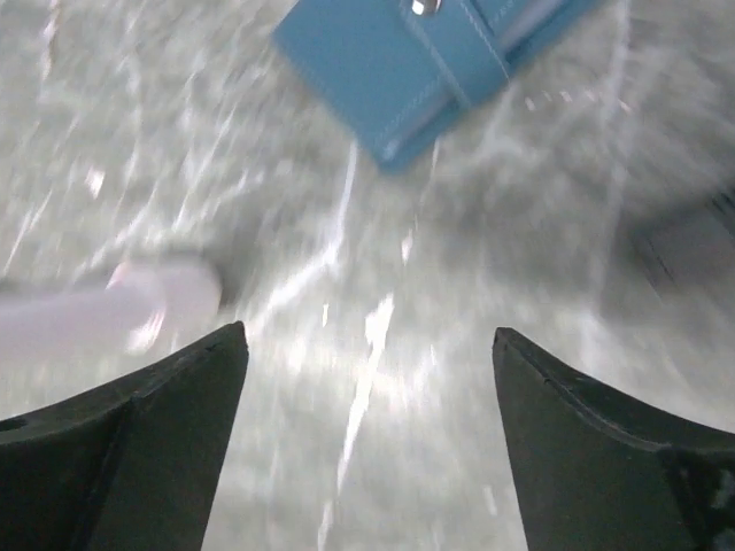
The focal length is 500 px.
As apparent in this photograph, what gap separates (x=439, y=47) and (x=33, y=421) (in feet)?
0.570

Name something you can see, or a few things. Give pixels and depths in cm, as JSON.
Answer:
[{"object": "blue card holder", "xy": [415, 63], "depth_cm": 19.4}, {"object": "white pipe", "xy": [40, 320], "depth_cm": 18.3}]

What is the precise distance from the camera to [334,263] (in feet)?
0.784

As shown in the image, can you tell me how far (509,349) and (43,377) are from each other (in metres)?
0.323

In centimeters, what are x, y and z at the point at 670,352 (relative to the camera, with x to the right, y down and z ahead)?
(11.9, 3.0, 19.0)

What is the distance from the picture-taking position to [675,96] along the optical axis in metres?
0.177

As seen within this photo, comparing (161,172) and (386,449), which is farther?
(161,172)

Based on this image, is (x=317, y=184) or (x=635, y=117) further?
(x=317, y=184)

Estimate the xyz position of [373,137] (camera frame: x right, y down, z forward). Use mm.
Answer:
(3, -58, 207)

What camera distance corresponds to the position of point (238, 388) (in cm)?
13.9

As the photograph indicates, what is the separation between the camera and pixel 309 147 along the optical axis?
235 millimetres

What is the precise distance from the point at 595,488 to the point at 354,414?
183mm

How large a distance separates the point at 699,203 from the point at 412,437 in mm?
156

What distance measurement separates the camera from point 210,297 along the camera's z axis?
254 mm

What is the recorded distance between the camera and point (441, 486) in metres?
0.234

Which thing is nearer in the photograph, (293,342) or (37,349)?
(37,349)

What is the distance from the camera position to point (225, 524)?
28.8cm

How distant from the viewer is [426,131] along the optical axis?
20.7 centimetres
